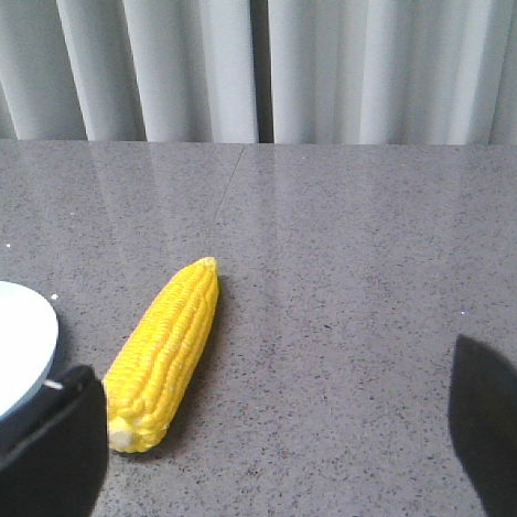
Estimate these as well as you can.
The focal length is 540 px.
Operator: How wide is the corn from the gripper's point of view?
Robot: 46 mm
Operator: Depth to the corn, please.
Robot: 317 mm
